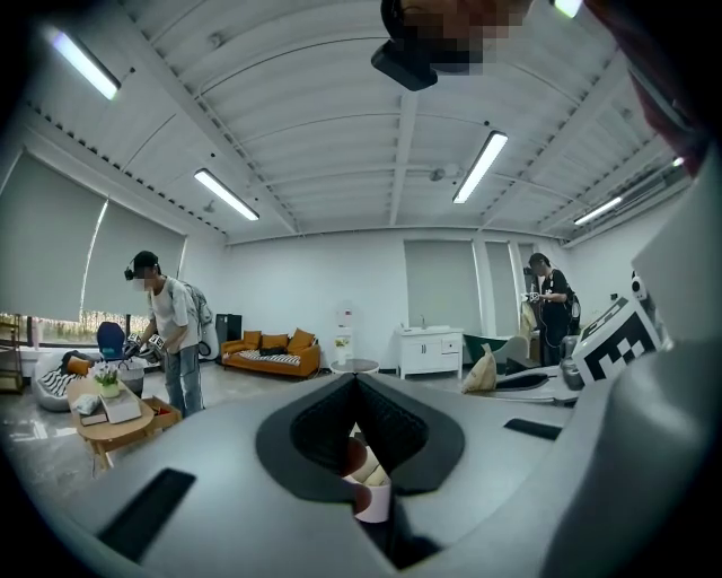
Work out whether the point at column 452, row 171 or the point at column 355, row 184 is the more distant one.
the point at column 355, row 184
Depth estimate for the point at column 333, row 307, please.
~10.1 ft
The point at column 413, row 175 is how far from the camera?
~6.5 ft
